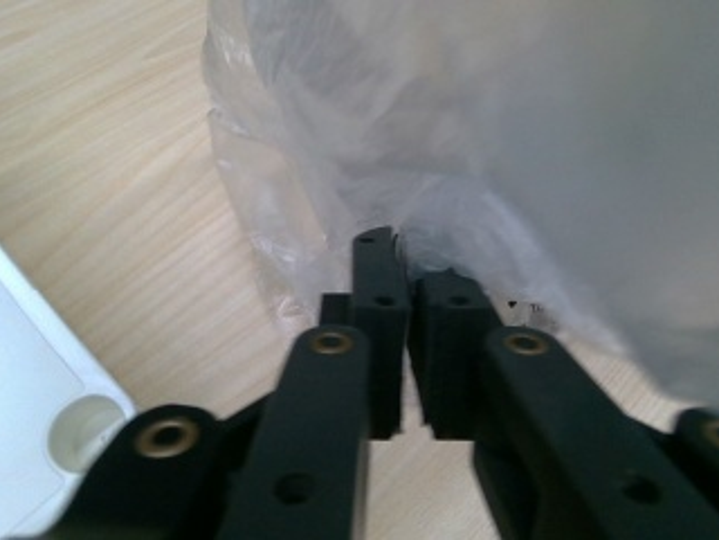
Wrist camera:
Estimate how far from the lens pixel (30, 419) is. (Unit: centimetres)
approx. 17.7 centimetres
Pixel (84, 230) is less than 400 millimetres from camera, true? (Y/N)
Y
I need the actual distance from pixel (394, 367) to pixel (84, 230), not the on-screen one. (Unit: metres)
approx. 0.182 metres
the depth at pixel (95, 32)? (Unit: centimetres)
approx. 26.7 centimetres
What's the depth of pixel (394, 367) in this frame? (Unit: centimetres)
approx. 8.5 centimetres
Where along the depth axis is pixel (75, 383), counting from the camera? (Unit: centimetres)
approx. 18.3 centimetres
